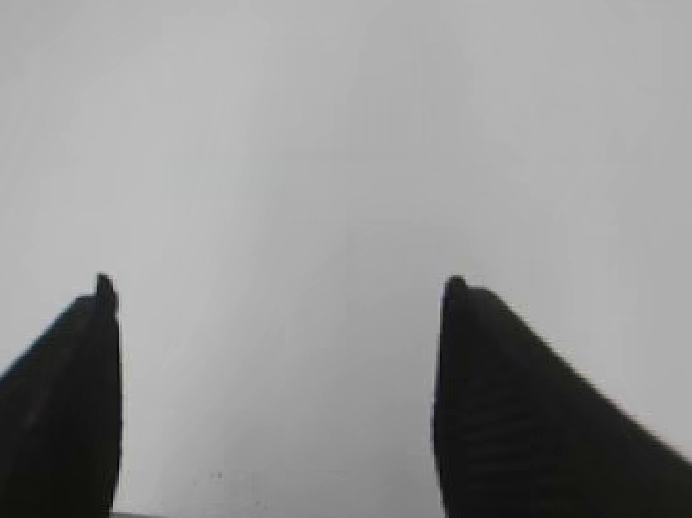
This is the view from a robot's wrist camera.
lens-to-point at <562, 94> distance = 41.7 cm
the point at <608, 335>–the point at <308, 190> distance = 12.8 cm
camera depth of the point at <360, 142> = 39.5 cm
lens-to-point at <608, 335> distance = 36.9 cm
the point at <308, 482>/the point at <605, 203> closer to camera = the point at <308, 482>
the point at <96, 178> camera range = 37.4 cm
